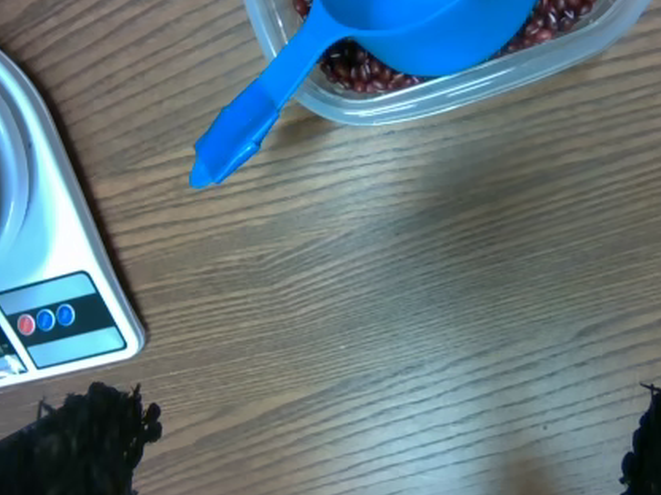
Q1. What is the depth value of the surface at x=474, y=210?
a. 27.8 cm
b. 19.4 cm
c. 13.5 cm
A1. a

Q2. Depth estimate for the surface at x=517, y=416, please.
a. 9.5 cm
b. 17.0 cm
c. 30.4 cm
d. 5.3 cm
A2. c

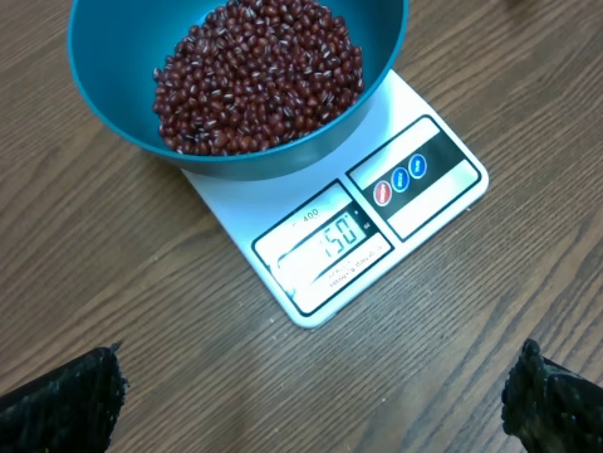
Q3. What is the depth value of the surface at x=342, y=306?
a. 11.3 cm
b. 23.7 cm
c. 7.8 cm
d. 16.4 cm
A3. b

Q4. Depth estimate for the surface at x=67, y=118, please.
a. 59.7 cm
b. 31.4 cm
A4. b

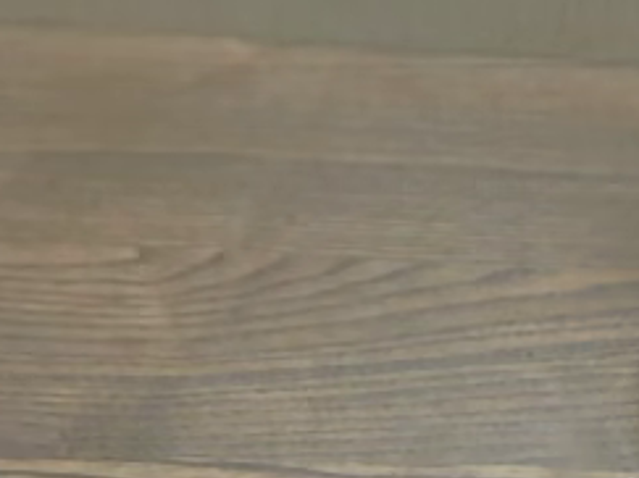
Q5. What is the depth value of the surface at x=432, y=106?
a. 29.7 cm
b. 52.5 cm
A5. b

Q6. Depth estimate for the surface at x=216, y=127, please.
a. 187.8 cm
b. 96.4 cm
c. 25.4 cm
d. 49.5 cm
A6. d

